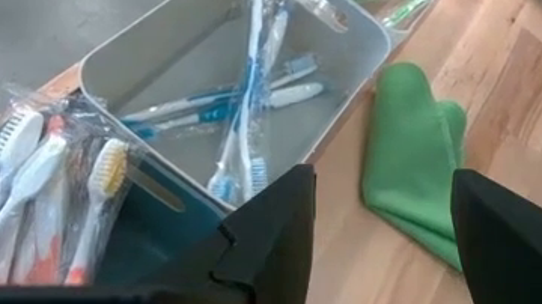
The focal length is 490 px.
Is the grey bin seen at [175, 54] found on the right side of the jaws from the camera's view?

no

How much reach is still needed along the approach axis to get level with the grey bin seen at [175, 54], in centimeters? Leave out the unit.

26.1

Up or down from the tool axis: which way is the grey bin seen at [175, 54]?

down

